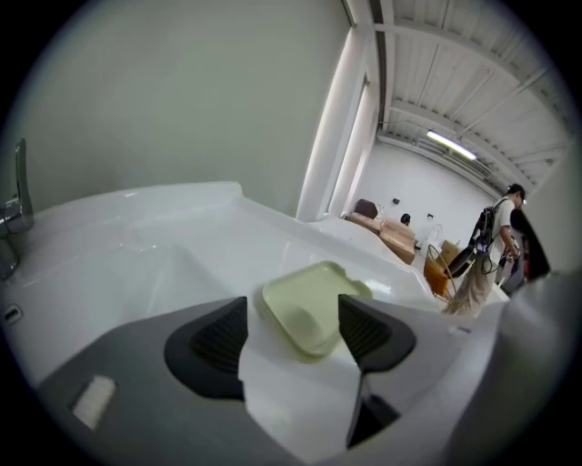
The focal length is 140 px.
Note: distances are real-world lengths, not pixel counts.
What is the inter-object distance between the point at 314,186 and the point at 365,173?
10.294 feet

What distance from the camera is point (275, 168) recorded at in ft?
2.206

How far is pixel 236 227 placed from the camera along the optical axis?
0.806 feet

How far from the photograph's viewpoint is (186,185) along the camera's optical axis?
9.76 inches

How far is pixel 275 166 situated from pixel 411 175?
396.2 cm

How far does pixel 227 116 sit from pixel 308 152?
0.683m

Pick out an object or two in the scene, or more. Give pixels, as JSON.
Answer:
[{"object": "soap dish", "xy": [310, 305]}]

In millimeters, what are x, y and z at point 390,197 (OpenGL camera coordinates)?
(2616, 900, -3180)

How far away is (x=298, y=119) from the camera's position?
2.105 feet

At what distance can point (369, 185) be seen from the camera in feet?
10.986

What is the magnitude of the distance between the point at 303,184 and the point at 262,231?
886 mm

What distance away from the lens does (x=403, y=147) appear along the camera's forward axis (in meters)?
2.552

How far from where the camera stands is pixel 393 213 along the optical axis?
10.668 feet

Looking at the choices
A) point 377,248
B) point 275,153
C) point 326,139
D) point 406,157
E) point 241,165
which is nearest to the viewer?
point 241,165

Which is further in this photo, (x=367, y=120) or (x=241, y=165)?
(x=367, y=120)

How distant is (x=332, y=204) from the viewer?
1.925 m

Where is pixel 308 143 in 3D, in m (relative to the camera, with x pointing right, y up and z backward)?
(0.107, 0.600, -0.847)

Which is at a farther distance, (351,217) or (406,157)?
(406,157)
